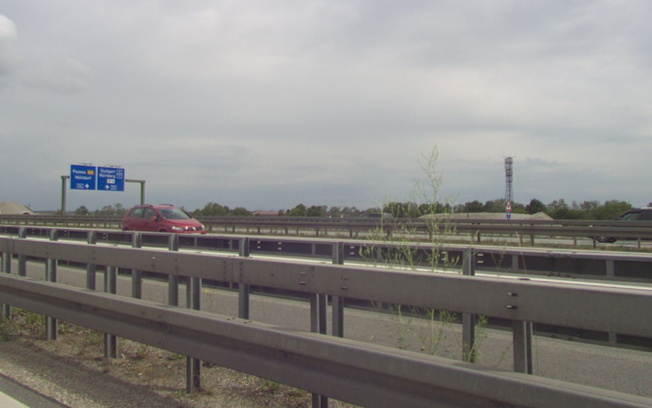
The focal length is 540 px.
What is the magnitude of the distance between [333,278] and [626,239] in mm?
13825

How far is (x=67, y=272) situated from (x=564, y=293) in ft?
33.8

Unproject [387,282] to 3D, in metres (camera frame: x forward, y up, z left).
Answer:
(10.66, -1.48, -1.18)

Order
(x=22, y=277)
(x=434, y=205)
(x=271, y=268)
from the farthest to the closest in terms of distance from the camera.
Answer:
1. (x=271, y=268)
2. (x=22, y=277)
3. (x=434, y=205)

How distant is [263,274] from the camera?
11.8 m

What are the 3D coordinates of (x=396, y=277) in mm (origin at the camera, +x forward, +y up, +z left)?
(11244, -1461, -1427)

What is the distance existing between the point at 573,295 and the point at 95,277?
9279 millimetres

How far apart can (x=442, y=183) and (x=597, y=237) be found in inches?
664

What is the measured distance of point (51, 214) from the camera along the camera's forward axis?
4364 cm

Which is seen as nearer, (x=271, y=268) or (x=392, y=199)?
(x=392, y=199)

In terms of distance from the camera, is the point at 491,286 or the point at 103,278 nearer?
the point at 491,286

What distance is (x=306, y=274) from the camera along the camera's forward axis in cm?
1182

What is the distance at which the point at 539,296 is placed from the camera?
915 centimetres

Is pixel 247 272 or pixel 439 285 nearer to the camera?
pixel 439 285

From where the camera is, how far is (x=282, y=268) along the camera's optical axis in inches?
508

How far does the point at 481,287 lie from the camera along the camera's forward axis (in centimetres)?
989

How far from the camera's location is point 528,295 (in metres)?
9.34

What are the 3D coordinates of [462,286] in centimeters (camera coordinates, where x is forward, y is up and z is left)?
(1027, -148, -251)

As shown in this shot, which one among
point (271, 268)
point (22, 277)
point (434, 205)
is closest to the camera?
point (434, 205)

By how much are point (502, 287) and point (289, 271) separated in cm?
479

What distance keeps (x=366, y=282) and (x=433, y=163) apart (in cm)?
676

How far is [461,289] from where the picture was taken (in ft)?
32.1

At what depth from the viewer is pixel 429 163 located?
4.14 meters
